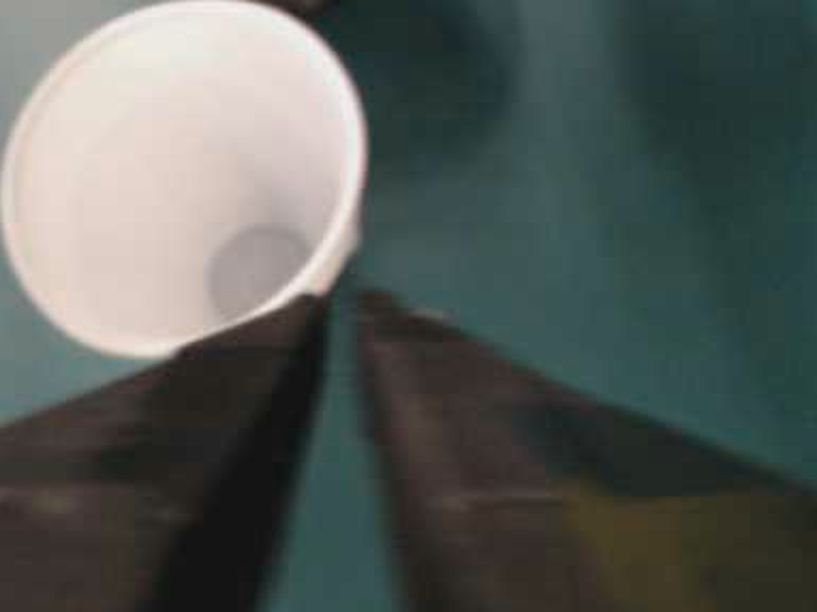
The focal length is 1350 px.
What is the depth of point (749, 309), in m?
0.324
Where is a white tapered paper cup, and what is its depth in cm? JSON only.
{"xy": [185, 174], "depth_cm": 33.2}
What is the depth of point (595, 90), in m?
0.348
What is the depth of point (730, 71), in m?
0.343
